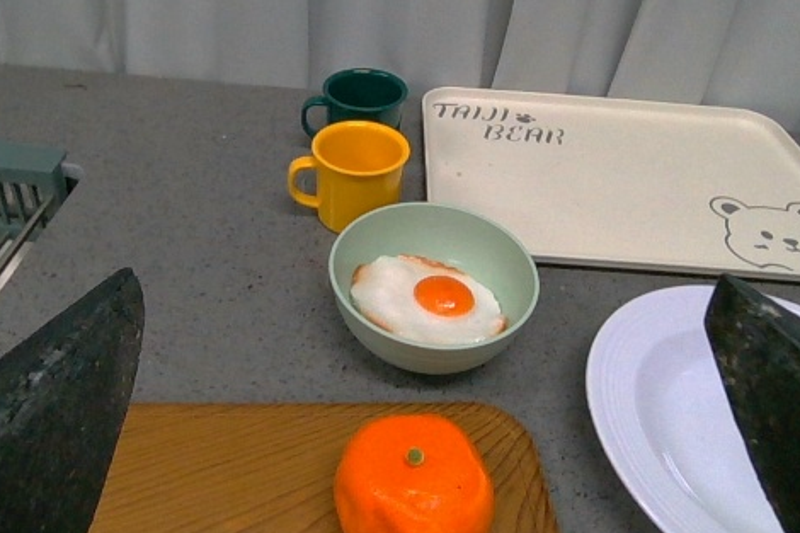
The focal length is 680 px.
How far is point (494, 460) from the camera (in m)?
0.373
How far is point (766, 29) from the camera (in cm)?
67.9
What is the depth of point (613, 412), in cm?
38.0
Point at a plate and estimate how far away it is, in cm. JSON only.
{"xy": [668, 418], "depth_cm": 40.6}
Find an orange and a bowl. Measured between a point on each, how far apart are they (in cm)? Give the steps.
Orange: pixel (414, 491), depth ≈ 29.5 cm
Bowl: pixel (431, 353), depth ≈ 38.4 cm
Offset across the image ≈ 4.0 cm
Depth offset = 38.4 - 29.5 = 8.9 cm
Distance = √(offset across the image² + depth offset²) = √(4.0² + 8.9²) = 9.8 cm
